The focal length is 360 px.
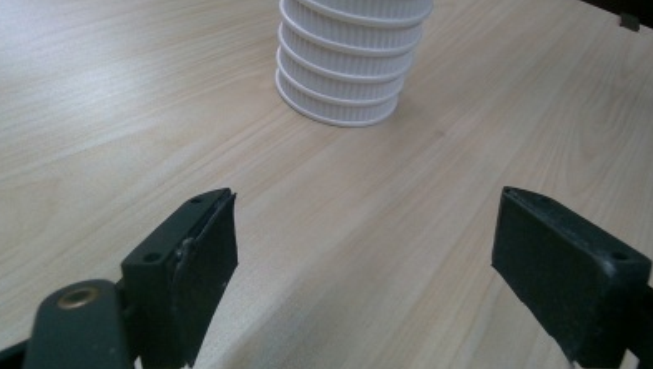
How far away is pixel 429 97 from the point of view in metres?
0.245

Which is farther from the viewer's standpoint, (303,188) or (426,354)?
(303,188)

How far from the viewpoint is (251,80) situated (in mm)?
224

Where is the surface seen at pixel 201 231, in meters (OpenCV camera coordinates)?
(-0.027, 0.010, 0.078)

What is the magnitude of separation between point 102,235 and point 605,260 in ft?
0.525

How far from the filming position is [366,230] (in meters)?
0.165

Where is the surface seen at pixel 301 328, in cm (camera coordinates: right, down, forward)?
(-0.9, 5.3, 13.2)

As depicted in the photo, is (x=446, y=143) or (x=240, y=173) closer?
(x=240, y=173)

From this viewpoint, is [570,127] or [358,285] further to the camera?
[570,127]

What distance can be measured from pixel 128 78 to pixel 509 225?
209 millimetres

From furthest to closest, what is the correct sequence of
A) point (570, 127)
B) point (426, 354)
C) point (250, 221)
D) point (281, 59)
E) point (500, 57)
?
point (500, 57) > point (570, 127) > point (281, 59) > point (250, 221) > point (426, 354)

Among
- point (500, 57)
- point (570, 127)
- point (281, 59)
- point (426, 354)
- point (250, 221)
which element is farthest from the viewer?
point (500, 57)

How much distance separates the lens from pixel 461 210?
0.598 ft

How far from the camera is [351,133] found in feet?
0.679

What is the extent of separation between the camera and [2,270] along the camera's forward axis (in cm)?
12.8

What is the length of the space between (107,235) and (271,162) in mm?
78

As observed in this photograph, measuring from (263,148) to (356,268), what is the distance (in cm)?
7.9

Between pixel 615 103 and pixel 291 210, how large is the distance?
283mm

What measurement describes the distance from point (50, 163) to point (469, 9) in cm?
37.7

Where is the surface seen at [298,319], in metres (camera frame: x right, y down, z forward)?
(-0.010, 0.050, 0.134)

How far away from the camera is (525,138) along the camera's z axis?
231mm

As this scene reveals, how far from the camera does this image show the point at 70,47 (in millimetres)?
216

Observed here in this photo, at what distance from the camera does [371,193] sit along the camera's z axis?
180 mm
